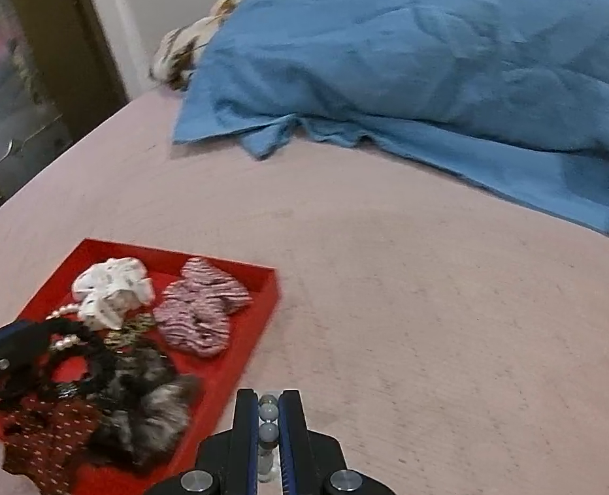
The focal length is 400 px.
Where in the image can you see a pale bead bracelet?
(266, 433)

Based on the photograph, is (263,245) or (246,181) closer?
(263,245)

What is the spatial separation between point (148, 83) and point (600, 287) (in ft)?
4.335

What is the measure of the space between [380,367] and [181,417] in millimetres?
153

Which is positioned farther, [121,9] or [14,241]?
[121,9]

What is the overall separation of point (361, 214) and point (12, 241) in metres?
0.509

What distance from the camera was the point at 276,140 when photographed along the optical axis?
55.4 centimetres

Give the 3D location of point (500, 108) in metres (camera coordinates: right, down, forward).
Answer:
(0.247, -0.179, 0.439)

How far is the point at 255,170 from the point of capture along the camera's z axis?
1.737 feet

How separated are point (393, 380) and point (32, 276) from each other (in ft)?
1.427

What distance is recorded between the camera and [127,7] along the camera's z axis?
1005 millimetres

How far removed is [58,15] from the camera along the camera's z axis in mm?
857

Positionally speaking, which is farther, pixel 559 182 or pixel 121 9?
pixel 121 9

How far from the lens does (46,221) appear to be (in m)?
0.517

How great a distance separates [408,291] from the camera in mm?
350

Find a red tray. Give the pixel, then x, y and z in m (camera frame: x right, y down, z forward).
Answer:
[265, 280], at (-0.034, 0.029, 0.347)

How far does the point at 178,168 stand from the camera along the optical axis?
0.559 metres

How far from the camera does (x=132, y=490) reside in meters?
0.224

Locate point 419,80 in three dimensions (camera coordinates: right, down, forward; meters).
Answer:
(0.150, -0.217, 0.472)
